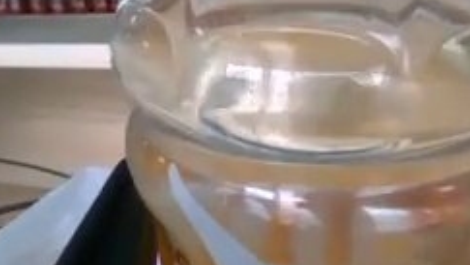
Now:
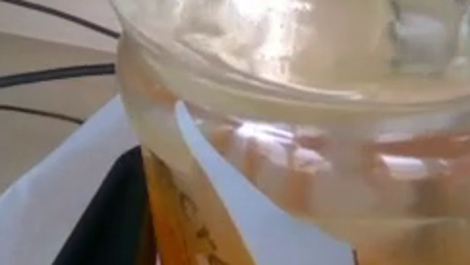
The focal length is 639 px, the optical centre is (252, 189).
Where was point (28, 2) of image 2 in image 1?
[26, 163]
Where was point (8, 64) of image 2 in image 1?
[12, 204]
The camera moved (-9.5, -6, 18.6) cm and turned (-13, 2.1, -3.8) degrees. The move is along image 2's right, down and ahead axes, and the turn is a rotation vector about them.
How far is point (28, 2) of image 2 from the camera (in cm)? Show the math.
In image 1: (26, 163)
Lens distortion: small
With the camera's turn undone = (26, 163) rotated by (13, -2.1, 3.8) degrees = (-3, -4)
Shift in x = -3 - 28 = -31 px
Pixels from centre = -3 - 252 = -255 px
Depth = (focal length * move right - pixels from centre * move ahead) / shift = (639 * (-9.5) - (-255) * 18.6) / (-31) = (-6070.5 - (-4743)) / (-31) = -1327.5 / (-31) = 42.8 cm
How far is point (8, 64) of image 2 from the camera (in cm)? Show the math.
In image 1: (12, 204)
Lens distortion: small
With the camera's turn undone = (12, 204) rotated by (13, -2.1, 3.8) degrees = (-17, 39)
Shift in x = -17 - 8 = -25 px
Pixels from centre = -17 - 252 = -269 px
Depth = (focal length * move right - pixels from centre * move ahead) / shift = (639 * (-9.5) - (-269) * 18.6) / (-25) = (-6070.5 - (-5003.4)) / (-25) = -1067.1 / (-25) = 42.7 cm
